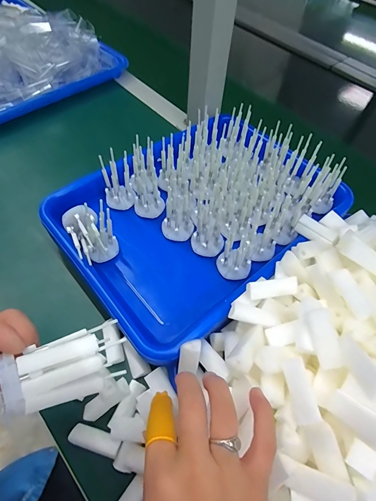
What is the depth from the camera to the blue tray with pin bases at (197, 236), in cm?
37.4
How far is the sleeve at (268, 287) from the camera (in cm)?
28.3
